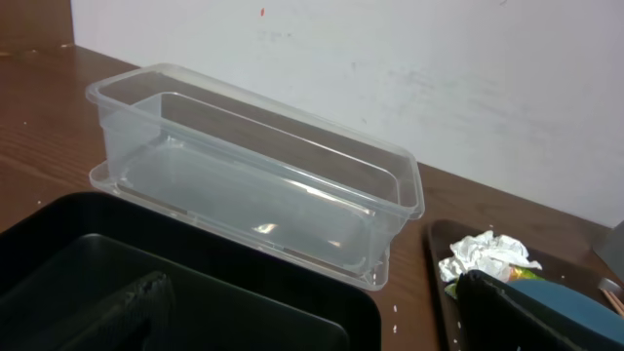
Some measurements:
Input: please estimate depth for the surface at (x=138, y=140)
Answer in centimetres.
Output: 32.0 centimetres
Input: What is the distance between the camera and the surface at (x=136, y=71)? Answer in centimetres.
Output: 34.2 centimetres
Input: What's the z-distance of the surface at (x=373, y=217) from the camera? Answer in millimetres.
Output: 291 millimetres
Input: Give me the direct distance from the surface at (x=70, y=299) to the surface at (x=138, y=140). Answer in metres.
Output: 0.156 metres
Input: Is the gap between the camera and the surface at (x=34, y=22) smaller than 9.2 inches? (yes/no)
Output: no
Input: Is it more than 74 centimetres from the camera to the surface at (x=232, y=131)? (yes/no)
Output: no
